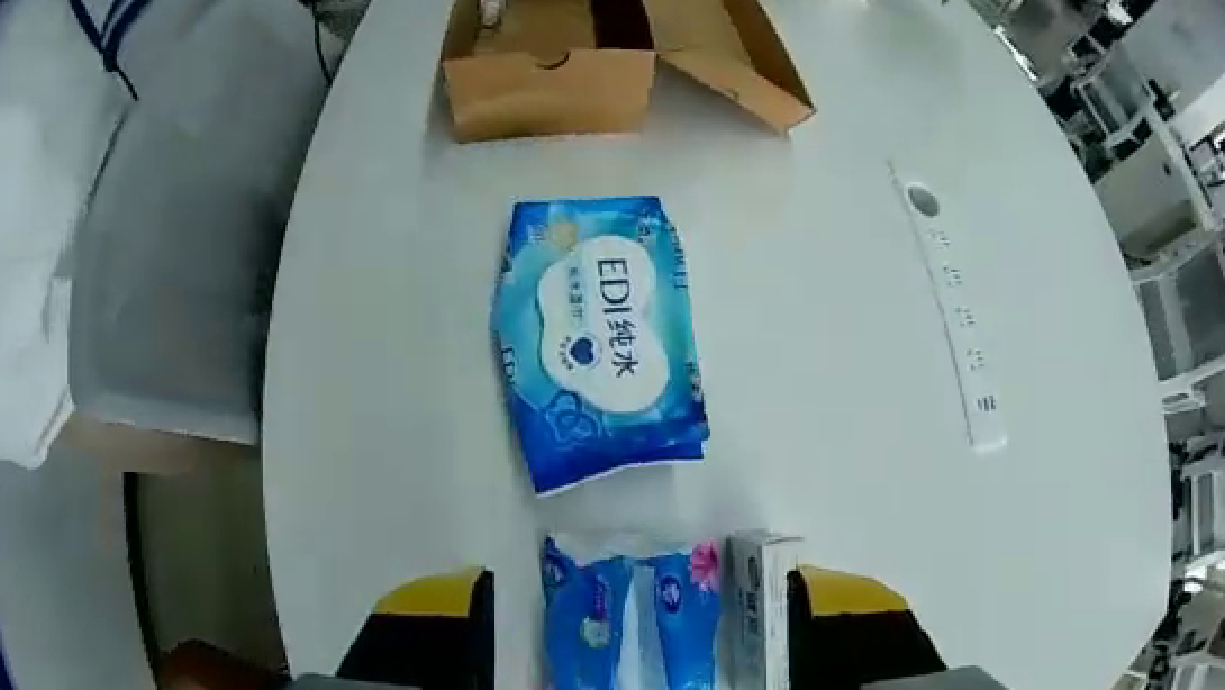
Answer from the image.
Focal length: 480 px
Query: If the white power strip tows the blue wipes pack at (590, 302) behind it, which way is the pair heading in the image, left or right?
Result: right
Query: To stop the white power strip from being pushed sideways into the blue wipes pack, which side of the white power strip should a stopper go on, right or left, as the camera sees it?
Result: left
